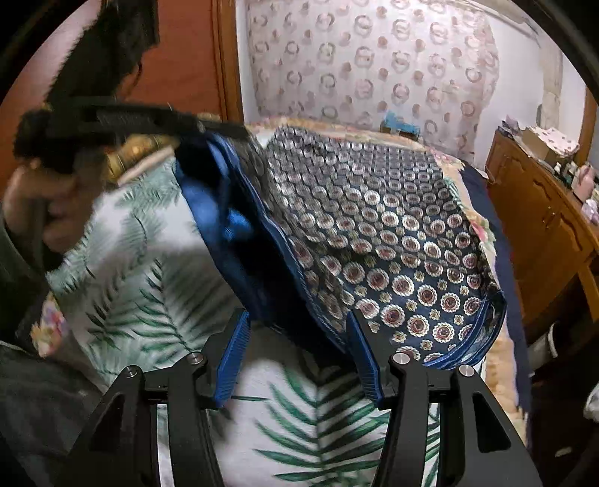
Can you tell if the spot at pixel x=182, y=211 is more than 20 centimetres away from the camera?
Yep.
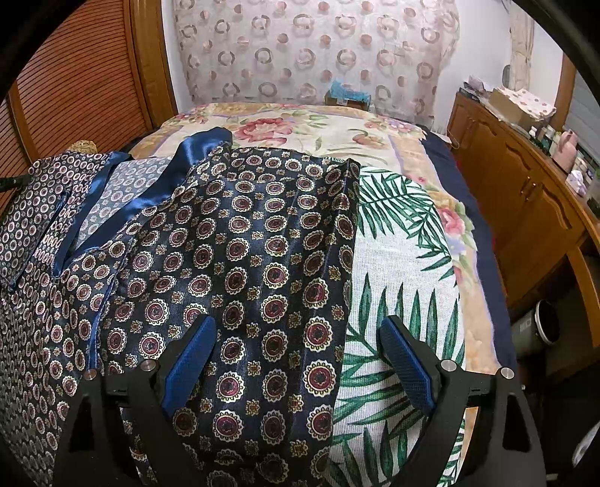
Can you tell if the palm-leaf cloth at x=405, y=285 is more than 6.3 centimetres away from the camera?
Yep.
